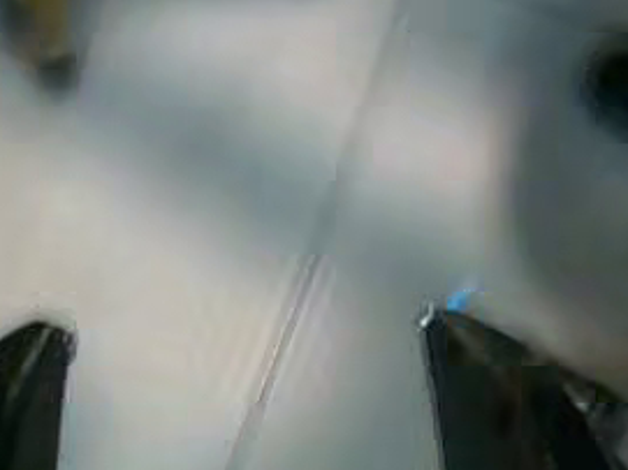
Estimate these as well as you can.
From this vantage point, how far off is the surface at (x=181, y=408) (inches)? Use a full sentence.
Looking through the camera, the surface at (x=181, y=408) is about 30.2 in away.
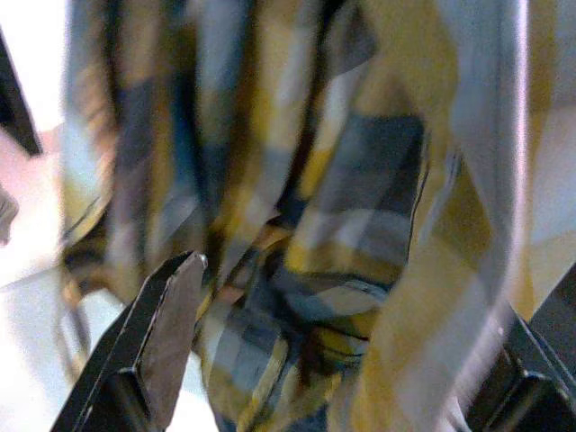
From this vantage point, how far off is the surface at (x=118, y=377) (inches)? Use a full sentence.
Looking through the camera, the surface at (x=118, y=377) is about 2.6 in away.
